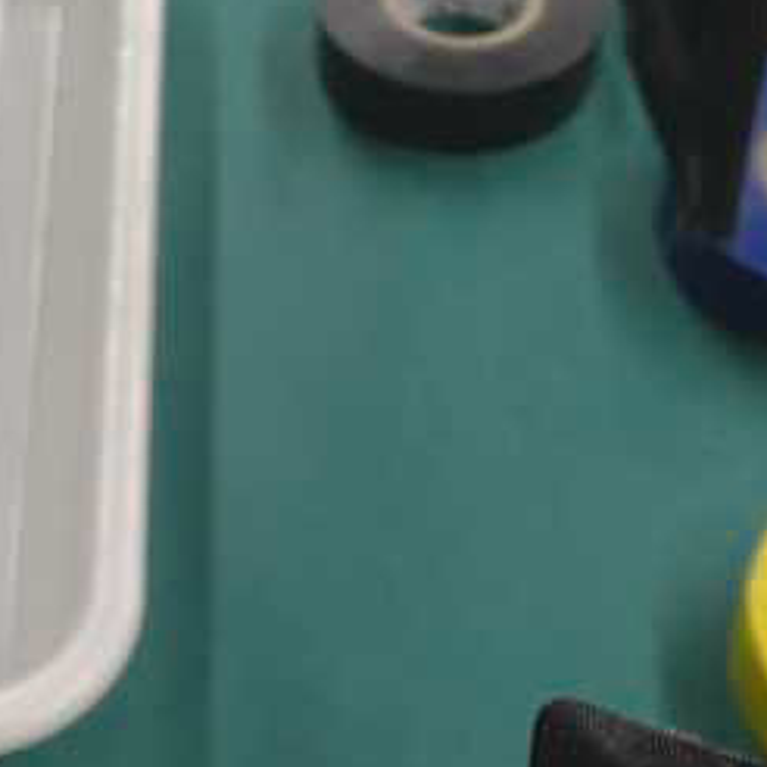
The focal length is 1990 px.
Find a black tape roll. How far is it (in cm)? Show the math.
Position in the image: (459, 38)
Opposite edges: (322, 40), (600, 40)
Span in pixels = 600 - 322 = 278 px
True span ≈ 6.3 cm
Depth = focal length · true span / span in pixels = 1990 · 6.3 / 278 = 45.1 cm
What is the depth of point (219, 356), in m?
0.424
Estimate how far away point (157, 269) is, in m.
0.438
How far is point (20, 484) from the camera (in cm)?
40.7
